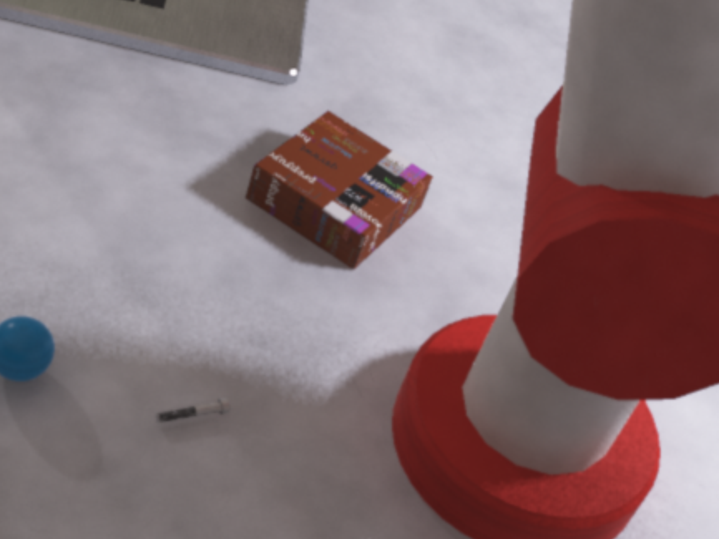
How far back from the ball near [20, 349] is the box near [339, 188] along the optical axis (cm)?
13.8cm
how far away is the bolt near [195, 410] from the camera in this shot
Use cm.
63.9cm
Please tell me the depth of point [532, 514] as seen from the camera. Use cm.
61.1cm
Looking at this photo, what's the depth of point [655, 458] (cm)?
65.5cm
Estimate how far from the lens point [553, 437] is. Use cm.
61.2cm
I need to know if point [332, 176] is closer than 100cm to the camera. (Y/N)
Y
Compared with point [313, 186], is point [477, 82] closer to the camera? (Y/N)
N
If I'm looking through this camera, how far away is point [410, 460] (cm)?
64.1cm
